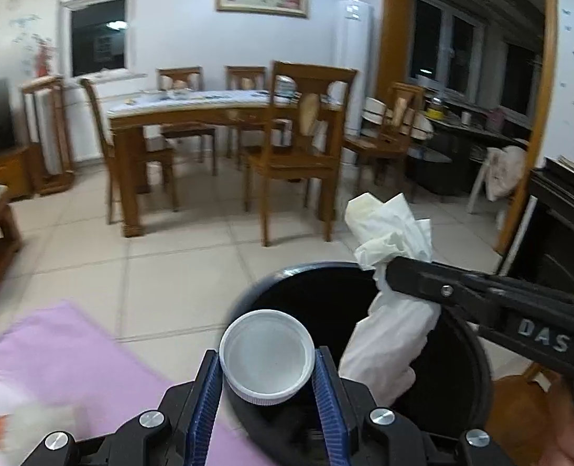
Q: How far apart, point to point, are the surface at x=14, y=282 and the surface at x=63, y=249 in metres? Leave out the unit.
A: 0.38
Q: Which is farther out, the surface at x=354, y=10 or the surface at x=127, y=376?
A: surface at x=354, y=10
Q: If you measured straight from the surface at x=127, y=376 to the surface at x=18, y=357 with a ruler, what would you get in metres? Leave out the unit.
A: 0.13
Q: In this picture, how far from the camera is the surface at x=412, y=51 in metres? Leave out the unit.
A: 3.45
